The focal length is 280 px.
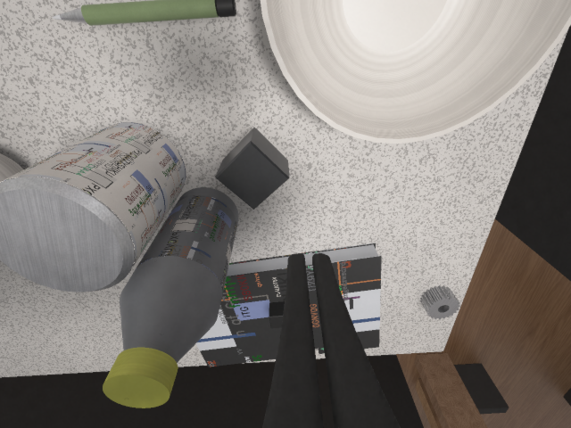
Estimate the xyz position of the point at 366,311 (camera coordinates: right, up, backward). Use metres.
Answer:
(0.089, -0.108, -0.312)

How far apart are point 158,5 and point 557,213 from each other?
0.68 metres

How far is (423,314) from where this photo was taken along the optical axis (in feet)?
1.14

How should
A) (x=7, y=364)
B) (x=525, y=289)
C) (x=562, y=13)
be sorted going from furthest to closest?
(x=525, y=289)
(x=7, y=364)
(x=562, y=13)

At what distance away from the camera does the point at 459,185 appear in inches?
10.06

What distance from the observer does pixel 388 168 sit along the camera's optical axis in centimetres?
24.6

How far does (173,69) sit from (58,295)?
0.935 feet

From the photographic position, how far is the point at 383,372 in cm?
58.2

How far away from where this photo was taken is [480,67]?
0.600 feet

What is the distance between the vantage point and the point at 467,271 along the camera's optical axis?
0.31 meters

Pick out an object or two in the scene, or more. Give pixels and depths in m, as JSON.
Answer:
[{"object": "gear", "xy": [440, 302], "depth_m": 0.311}, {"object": "pen", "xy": [149, 12], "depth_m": 0.175}, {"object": "book", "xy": [268, 285], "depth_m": 0.287}, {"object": "bottle", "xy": [172, 297], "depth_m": 0.153}, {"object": "can", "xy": [89, 208], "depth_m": 0.134}, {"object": "block", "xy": [253, 168], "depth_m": 0.202}]

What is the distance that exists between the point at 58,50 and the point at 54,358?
1.275 feet

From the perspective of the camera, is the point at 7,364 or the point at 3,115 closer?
the point at 3,115

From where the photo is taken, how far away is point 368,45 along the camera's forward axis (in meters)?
0.19

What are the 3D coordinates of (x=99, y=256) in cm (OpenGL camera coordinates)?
(-9.8, -2.2, -14.9)

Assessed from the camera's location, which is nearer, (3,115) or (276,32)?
(276,32)

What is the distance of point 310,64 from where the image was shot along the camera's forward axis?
0.18 meters

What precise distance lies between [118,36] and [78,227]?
0.449 ft
